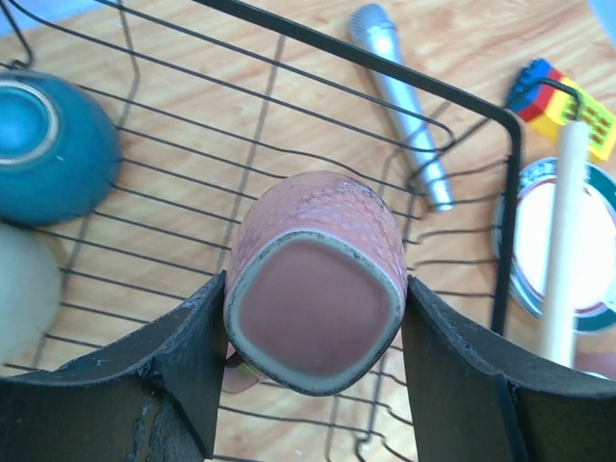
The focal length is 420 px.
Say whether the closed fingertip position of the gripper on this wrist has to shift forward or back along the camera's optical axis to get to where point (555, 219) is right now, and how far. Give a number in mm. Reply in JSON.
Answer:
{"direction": "forward", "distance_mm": 105}

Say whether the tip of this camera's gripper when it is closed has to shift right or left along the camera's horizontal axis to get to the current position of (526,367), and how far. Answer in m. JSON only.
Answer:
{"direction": "right", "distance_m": 0.035}

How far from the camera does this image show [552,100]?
487 millimetres

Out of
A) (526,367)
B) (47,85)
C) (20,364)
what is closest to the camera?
(526,367)

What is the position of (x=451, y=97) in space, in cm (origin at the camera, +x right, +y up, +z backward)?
(10.8, 10.0, -30.7)

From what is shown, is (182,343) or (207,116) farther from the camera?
(207,116)

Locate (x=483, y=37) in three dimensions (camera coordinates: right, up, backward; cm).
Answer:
(22.4, 24.7, -52.1)

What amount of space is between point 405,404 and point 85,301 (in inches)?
12.36

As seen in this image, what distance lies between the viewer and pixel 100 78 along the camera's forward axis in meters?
0.402

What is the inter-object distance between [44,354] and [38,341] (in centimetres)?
2.1

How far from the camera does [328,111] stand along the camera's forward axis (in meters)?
0.450

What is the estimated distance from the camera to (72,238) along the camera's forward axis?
35.8cm

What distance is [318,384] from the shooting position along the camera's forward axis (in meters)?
0.117

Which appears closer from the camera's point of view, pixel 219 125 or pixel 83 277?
pixel 83 277

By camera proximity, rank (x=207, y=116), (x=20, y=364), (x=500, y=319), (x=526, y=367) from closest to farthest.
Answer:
1. (x=526, y=367)
2. (x=500, y=319)
3. (x=20, y=364)
4. (x=207, y=116)

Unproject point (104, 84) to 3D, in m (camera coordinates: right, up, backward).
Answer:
(-0.193, 0.140, -0.402)

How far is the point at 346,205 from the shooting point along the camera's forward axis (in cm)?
12.4

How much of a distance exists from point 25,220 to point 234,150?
0.185m

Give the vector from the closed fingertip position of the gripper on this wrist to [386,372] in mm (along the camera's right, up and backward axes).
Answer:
(75, -123, -262)

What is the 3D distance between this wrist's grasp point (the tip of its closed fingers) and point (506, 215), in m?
0.208

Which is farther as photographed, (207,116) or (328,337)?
(207,116)

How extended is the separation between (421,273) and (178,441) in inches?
15.04

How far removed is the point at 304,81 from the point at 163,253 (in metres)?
0.233

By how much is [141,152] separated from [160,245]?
3.61 inches

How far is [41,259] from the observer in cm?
32.5

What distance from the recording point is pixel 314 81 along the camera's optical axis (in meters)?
0.453

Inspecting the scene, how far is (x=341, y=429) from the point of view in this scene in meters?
0.391
